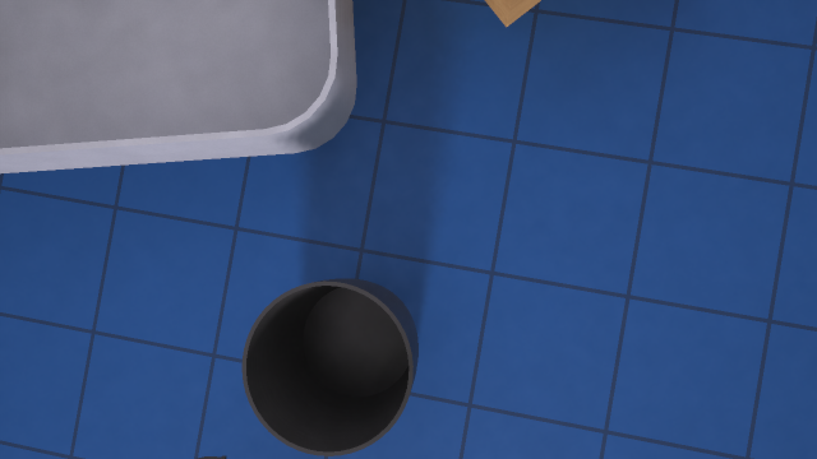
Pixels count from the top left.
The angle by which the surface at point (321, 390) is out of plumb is 8°.
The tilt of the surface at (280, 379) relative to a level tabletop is 87°.
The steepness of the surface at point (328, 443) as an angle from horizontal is 90°.
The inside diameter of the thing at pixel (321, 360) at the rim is 5.5 cm.
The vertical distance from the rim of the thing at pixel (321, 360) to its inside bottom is 6.1 cm.
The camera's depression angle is 85°.
